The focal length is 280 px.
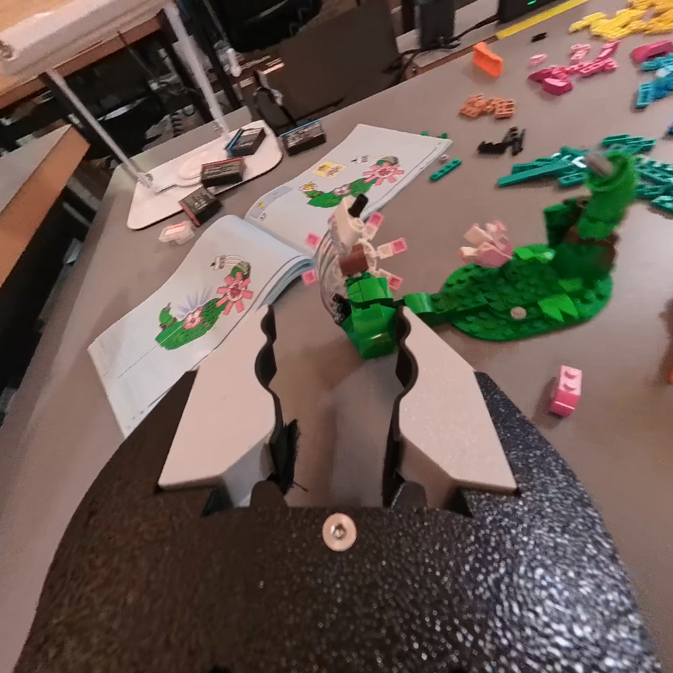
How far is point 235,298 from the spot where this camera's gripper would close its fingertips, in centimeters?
12.4

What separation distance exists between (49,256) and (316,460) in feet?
1.50

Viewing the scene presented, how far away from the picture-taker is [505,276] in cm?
17.3

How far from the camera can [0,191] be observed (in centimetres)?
35.8

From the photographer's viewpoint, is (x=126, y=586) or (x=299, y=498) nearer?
(x=126, y=586)

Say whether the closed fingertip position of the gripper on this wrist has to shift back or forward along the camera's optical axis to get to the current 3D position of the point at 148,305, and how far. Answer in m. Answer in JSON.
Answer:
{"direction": "forward", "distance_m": 0.127}

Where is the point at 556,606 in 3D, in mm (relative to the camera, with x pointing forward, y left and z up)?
(42, -33, -40)

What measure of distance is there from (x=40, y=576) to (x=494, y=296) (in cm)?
32.3

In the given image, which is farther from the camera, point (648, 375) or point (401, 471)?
point (648, 375)

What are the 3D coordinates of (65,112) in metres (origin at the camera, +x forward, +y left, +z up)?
(1.311, 1.261, 1.039)

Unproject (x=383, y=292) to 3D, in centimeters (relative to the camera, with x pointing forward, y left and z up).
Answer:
(15.4, -2.6, 2.4)

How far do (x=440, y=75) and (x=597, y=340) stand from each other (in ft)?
1.30

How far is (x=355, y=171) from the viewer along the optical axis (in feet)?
0.99

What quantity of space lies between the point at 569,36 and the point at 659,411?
44.9 centimetres

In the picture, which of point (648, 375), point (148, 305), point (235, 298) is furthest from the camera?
point (148, 305)

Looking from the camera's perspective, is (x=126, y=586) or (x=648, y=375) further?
(x=648, y=375)

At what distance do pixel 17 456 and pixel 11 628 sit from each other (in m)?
0.12

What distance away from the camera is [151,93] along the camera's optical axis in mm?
1700

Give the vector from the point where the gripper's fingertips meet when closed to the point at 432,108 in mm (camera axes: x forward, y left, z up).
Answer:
(178, -112, 252)

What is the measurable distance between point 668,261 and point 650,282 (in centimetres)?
2.0

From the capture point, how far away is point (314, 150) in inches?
14.01

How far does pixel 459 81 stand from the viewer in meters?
0.34

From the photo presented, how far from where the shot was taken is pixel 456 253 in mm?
212

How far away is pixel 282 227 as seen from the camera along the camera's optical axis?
0.28 metres

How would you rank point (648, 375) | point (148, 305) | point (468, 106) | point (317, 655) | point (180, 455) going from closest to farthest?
point (317, 655)
point (180, 455)
point (648, 375)
point (148, 305)
point (468, 106)

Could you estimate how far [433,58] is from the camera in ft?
1.31

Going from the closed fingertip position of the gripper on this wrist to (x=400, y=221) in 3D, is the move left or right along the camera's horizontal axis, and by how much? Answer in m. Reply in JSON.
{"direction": "right", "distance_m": 0.056}
